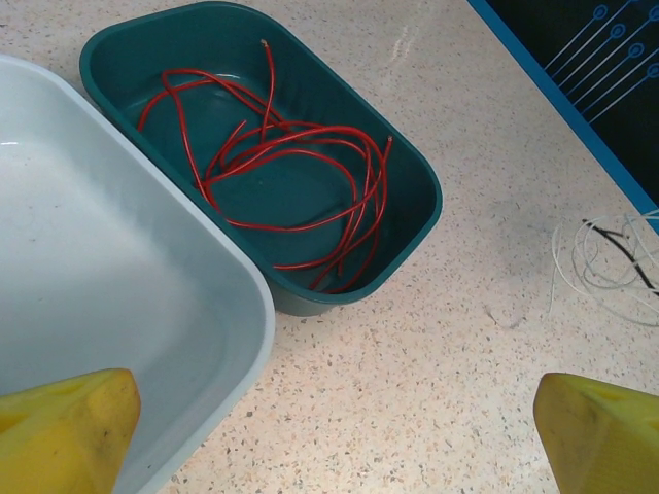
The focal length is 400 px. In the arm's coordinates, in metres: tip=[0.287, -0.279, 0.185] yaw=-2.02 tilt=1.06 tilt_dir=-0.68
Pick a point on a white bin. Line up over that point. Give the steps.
White bin: pixel (124, 268)
Spot straight below the gripper: (225, 447)
Gap right in the picture: about -0.079 m
Gap up in the picture: about 0.100 m
Picture right, in the arm's axes = (cos(yaw), sin(yaw)) = (cos(-2.02), sin(-2.02)) = (-0.434, -0.901)
Picture up, in the arm's axes = (-sin(yaw), cos(yaw)) = (0.901, -0.434)
Move = gap right * picture right + gap up * picture up = -0.079 * (-0.434, -0.901) + 0.100 * (0.901, -0.434) = (0.124, 0.028) m
Goal = tip + move = (0.287, -0.279) + (0.124, 0.028) = (0.411, -0.251) m
Length of the move = sqrt(0.124^2 + 0.028^2) = 0.127 m
Lined up before moving (within 0.02 m)? 0.127 >= 0.02, so no
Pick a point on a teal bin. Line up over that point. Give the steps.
Teal bin: pixel (430, 201)
Spot straight below the gripper: (225, 447)
Gap right in the picture: about 0.117 m
Gap up in the picture: about 0.164 m
Picture right, in the arm's axes = (cos(yaw), sin(yaw)) = (cos(-2.02), sin(-2.02)) = (-0.434, -0.901)
Picture up, in the arm's axes = (-sin(yaw), cos(yaw)) = (0.901, -0.434)
Move = gap right * picture right + gap up * picture up = 0.117 * (-0.434, -0.901) + 0.164 * (0.901, -0.434) = (0.097, -0.177) m
Goal = tip + move = (0.287, -0.279) + (0.097, -0.177) = (0.384, -0.456) m
Length of the move = sqrt(0.097^2 + (-0.177)^2) = 0.202 m
Lined up before moving (within 0.02 m)? 0.202 >= 0.02, so no
